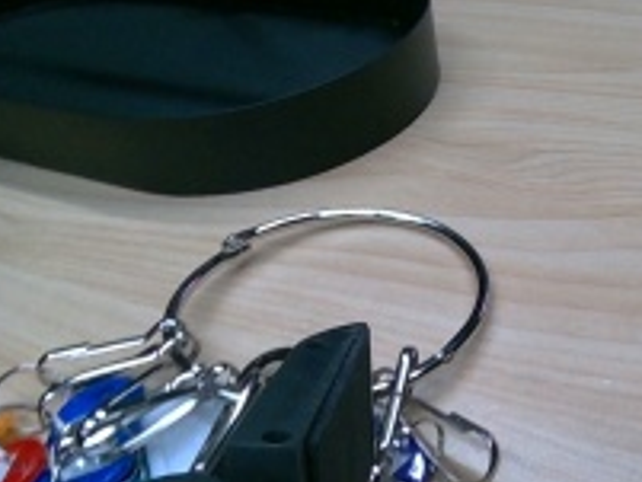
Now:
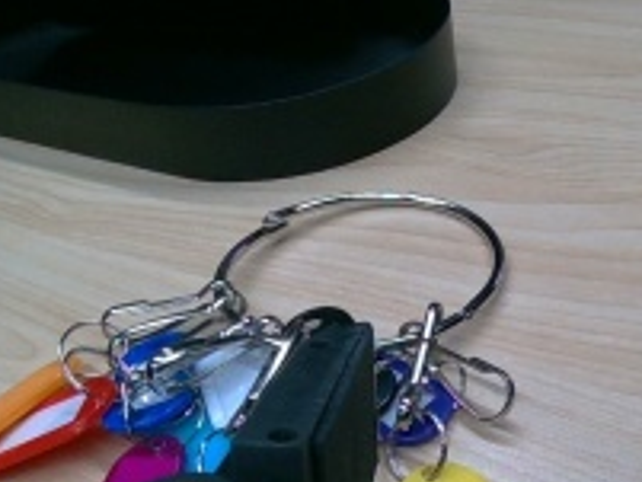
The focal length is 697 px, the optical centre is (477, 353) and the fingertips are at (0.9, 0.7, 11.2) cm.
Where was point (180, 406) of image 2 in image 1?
[118, 475]
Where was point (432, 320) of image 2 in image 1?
[407, 367]
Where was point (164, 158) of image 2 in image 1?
[122, 169]
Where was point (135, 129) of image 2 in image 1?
[86, 139]
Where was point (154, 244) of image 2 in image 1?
[106, 270]
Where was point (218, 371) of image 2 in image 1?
[164, 429]
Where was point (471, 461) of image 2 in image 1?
out of view
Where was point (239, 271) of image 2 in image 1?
[196, 302]
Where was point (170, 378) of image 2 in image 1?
[105, 442]
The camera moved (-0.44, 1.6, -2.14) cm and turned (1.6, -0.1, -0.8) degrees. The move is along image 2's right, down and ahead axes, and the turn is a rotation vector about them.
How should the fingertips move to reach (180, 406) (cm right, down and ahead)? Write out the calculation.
Match in image 1: (118, 475)
Lens distortion: small
Corrected for the turn = (118, 475) rotated by (-1.6, 0.1, 0.8) degrees = (116, 490)
Parallax in y = 490 - 406 = 84 px
Pixels from centre = 490 - 353 = 137 px
Depth = (focal length × move down - pixels from centre × move ahead) / parallax = (697 × 1.6 - 137 × (-2.14)) / 84 = (1115.2 - (-293.18)) / 84 = 1408.38 / 84 = 16.8 cm
Right of the camera = (x - centre x) × depth / focal length = (180 - 477) × 16.8 / 697 = -7.2 cm
Down from the camera = (y - centre y) × depth / focal length = (406 - 353) × 16.8 / 697 = 1.3 cm
From the fingertips = (right, down, depth) - fingertips = (-7.2, 1.3, 16.8) - (0.9, 0.7, 11.2) = (-8.1, 0.6, 5.6) cm
Between the fingers? no
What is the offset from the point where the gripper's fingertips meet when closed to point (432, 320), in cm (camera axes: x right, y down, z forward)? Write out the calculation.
Match in image 1: (407, 367)
Lens distortion: small
Corrected for the turn = (407, 367) rotated by (-1.6, 0.1, 0.8) degrees = (408, 386)
Parallax in y = 386 - 320 = 66 px
Pixels from centre = 386 - 353 = 33 px
Depth = (focal length × move down - pixels from centre × move ahead) / parallax = (697 × 1.6 - 33 × (-2.14)) / 66 = (1115.2 - (-70.62)) / 66 = 1185.82 / 66 = 18.0 cm
Right of the camera = (x - centre x) × depth / focal length = (432 - 477) × 18.0 / 697 = -1.2 cm
Down from the camera = (y - centre y) × depth / focal length = (320 - 353) × 18.0 / 697 = -0.9 cm
From the fingertips = (right, down, depth) - fingertips = (-1.2, -0.9, 18.0) - (0.9, 0.7, 11.2) = (-2.1, -1.6, 6.8) cm
Between the fingers? no
